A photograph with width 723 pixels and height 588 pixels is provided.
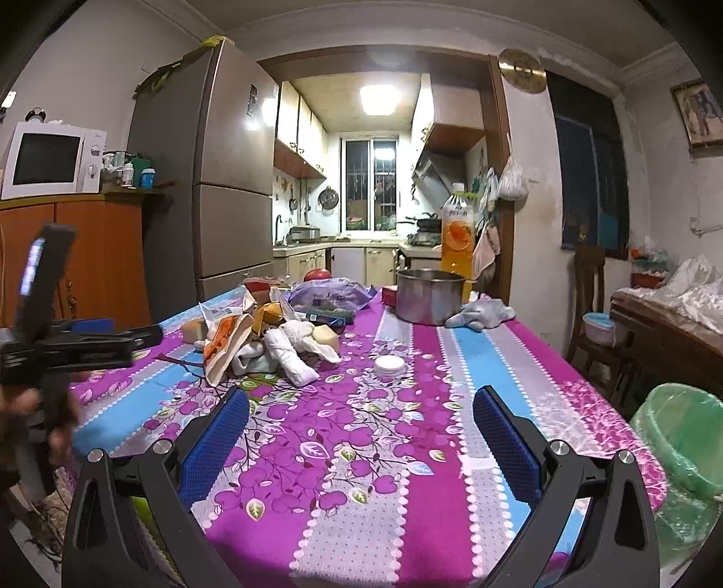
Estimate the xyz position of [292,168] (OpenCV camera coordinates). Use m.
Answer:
(-0.766, -1.540, 2.731)

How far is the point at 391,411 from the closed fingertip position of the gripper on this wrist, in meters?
0.147

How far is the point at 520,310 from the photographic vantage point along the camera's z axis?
1431 mm

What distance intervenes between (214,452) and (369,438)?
168 millimetres

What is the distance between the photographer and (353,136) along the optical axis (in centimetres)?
326.4

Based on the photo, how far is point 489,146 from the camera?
4.592 feet

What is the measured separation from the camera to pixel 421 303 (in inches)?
19.69

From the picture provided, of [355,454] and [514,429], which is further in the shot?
[355,454]

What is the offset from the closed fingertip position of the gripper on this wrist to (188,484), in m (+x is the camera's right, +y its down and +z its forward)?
(-0.051, 0.014, -0.073)

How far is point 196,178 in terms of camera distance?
2.570ft

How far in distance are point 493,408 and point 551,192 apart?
5.615ft

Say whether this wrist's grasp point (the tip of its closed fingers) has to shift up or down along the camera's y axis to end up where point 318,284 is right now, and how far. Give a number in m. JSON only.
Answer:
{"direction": "up", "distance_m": 0.089}

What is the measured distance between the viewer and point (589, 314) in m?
1.193

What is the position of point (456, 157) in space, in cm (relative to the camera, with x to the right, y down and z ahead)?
(82.1, -131.4, 206.9)

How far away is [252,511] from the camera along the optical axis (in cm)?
13.8

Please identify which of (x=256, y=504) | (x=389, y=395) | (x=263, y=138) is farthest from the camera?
(x=263, y=138)

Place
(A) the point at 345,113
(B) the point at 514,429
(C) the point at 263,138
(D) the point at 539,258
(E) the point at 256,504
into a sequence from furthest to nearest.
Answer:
(A) the point at 345,113 → (D) the point at 539,258 → (C) the point at 263,138 → (E) the point at 256,504 → (B) the point at 514,429

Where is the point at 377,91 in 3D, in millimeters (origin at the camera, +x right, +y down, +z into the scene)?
(152, -2066, 2046)

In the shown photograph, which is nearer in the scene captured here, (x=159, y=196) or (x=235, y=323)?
(x=235, y=323)

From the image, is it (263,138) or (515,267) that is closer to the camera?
(263,138)

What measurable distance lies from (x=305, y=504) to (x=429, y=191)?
3.281m

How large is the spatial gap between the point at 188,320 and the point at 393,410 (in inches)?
19.20

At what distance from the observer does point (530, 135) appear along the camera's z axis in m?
1.159

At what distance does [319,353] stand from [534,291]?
1.504 m

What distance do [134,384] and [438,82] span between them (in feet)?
6.989

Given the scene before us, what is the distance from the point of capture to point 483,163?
1618 mm

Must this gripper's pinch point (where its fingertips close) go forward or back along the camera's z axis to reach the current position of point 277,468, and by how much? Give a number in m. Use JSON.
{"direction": "forward", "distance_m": 0.052}
